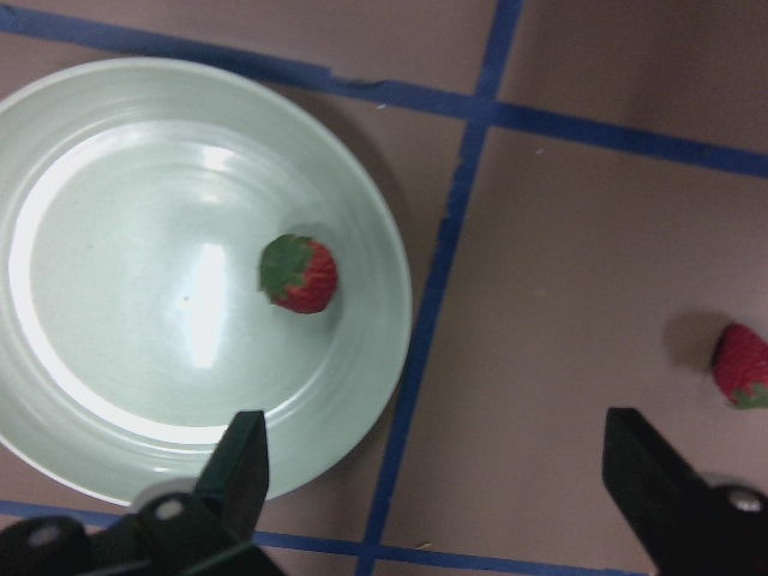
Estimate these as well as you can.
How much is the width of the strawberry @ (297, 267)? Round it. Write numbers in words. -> three centimetres
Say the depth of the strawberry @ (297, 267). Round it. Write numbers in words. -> twenty-two centimetres
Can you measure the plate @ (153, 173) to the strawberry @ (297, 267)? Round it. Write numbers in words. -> seven centimetres
